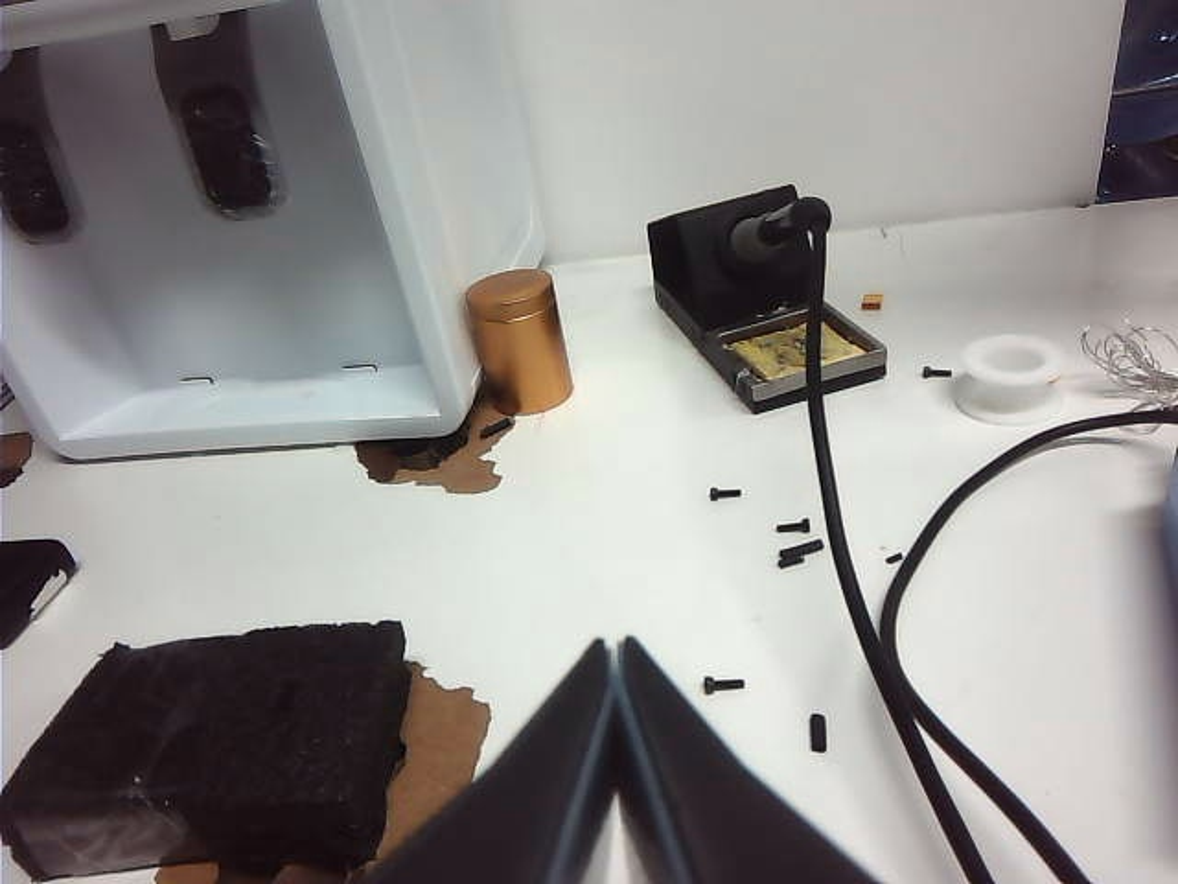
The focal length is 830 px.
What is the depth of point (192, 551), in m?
0.388
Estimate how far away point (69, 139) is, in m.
0.390
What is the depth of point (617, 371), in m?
0.470
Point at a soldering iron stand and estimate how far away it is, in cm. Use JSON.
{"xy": [764, 304], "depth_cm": 46.3}
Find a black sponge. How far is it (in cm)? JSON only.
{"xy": [223, 746], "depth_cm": 24.6}
